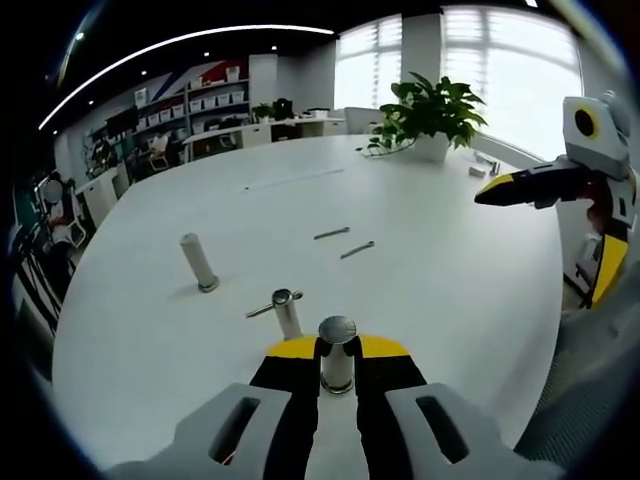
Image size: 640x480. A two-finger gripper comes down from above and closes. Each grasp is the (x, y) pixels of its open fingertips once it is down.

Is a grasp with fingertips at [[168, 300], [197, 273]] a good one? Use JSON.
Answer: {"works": false, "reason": "finger_hits_object"}

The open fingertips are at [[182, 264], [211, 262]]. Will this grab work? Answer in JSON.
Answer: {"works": true}

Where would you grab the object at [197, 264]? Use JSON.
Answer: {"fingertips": [[181, 271], [215, 254]]}

